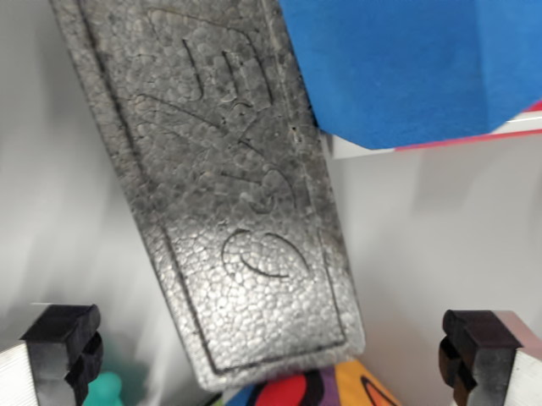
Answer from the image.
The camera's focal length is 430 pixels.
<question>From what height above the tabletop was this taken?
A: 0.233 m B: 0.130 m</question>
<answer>B</answer>
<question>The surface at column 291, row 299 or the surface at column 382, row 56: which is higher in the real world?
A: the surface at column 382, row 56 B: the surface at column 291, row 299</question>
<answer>A</answer>
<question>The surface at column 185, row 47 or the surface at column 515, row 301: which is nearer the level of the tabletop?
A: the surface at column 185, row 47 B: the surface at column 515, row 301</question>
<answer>B</answer>
